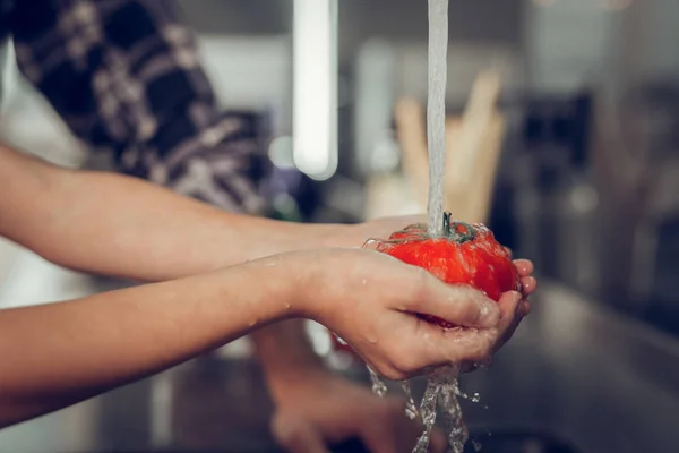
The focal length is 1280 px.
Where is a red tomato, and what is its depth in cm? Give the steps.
Pixel: (456, 257)
Edges: (378, 241), (518, 278)
Size in pixels = sqrt((518 - 378)**2 + (278 - 241)**2) = 145 px
Real size ~ 9.2 cm
Depth = focal length * real size / size in pixels = 1280 * 9.2 / 145 = 81.2 cm
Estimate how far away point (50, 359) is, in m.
0.79
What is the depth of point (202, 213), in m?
1.04
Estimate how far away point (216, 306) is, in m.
0.81
